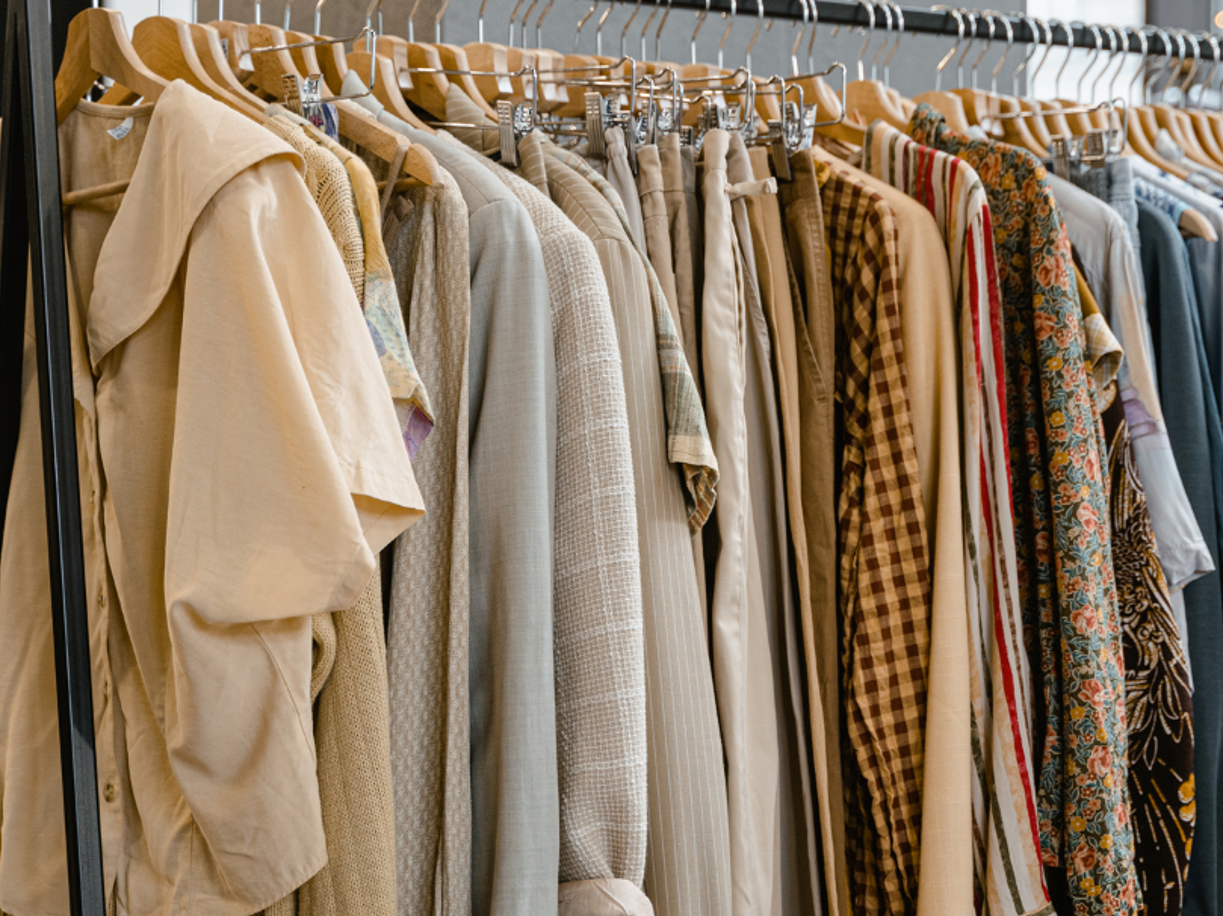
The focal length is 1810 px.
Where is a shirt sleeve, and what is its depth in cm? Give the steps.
Pixel: (277, 417)
Edge pixels: (265, 164), (283, 617)
Apparent span = √((283 − 265)² + (617 − 164)²) = 453 px
True span ≈ 27.5 cm
Depth = focal length × true span ÷ apparent span = 1810 × 27.5 ÷ 453 = 109.9 cm
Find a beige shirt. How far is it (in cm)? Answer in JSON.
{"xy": [951, 608], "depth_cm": 140.6}
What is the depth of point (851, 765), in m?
1.45
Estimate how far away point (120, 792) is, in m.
1.15
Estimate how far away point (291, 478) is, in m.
1.08
